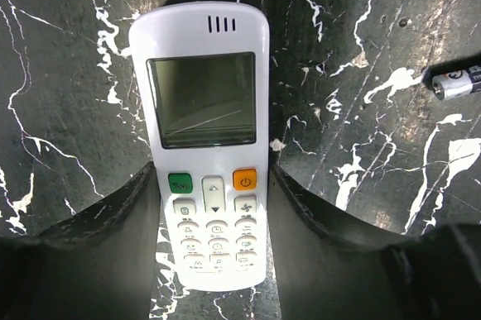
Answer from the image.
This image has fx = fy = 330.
Please determine how far apart the battery at pixel (461, 83) and the remote control at pixel (200, 54) are. [mm] Just the number.
94
For my lab report, what is the width of the remote control (mm)? Just the number.
45
